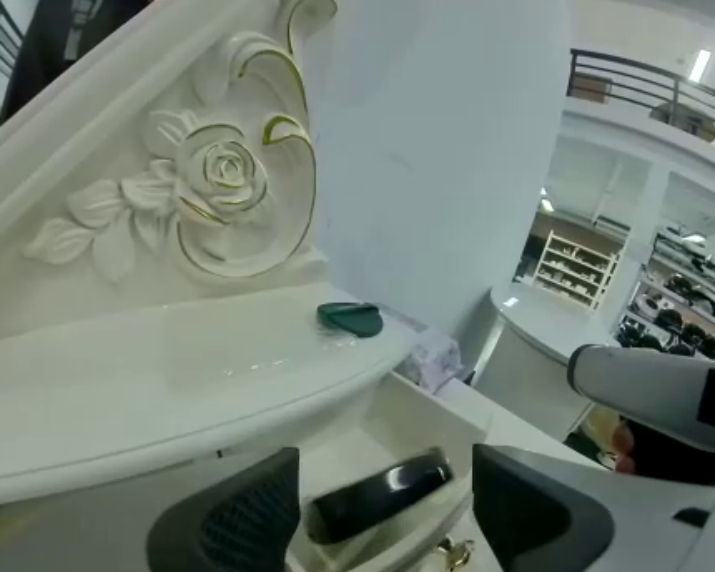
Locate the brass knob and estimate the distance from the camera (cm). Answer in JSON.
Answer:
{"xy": [454, 559], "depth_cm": 7.7}

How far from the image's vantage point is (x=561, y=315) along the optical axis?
0.86m

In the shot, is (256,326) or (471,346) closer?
(256,326)

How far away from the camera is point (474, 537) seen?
4.45 inches

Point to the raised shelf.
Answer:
(107, 373)

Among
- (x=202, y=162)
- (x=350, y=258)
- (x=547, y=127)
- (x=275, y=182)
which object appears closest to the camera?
(x=202, y=162)

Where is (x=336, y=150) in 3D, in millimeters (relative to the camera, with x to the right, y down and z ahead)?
(-25, -155, 279)

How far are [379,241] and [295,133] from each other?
220 mm

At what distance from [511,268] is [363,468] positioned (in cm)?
131.9

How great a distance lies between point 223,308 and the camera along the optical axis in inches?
7.64

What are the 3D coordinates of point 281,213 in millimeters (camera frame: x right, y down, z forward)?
(-65, -63, 218)

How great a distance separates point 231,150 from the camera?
0.16m

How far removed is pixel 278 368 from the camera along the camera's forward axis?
137 mm

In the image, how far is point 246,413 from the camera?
0.10m

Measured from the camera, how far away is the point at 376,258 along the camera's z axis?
39.9cm

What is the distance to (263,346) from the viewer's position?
155mm

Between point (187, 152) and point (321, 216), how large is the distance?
16.8cm

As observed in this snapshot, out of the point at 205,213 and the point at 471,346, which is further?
the point at 471,346

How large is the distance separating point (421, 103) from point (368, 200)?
170 mm

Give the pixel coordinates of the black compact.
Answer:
(378, 499)
